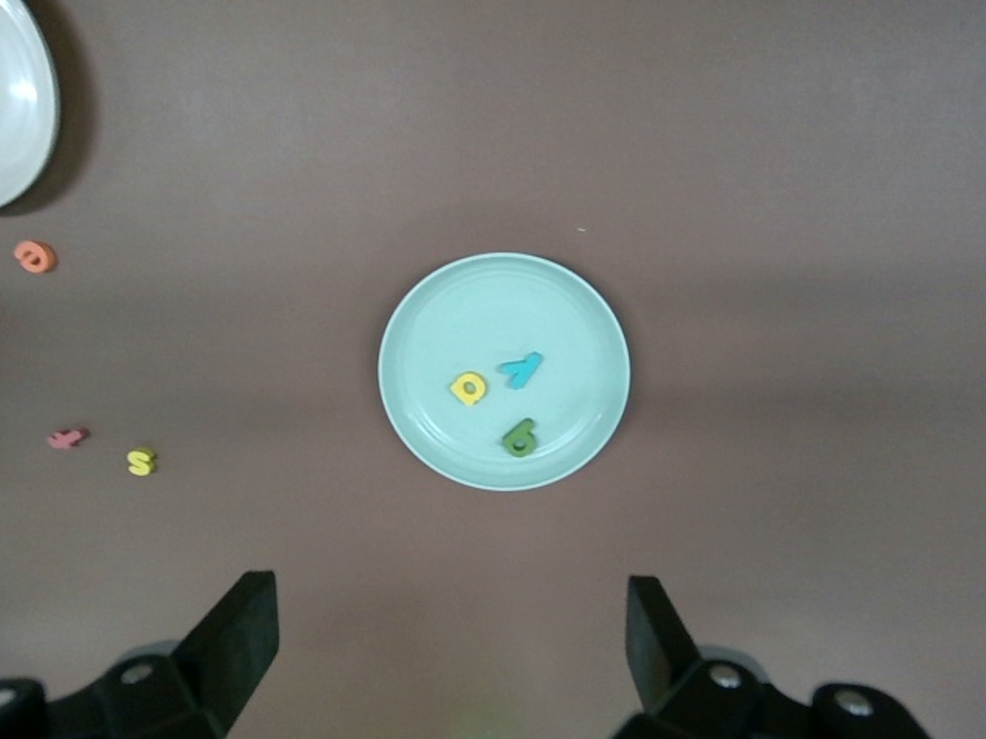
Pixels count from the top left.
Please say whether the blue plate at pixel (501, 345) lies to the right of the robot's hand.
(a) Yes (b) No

a

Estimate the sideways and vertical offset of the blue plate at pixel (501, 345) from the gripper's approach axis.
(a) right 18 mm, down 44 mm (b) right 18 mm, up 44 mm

b

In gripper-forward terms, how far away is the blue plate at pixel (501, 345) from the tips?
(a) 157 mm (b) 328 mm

b

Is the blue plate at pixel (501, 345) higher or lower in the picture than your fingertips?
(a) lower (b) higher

b

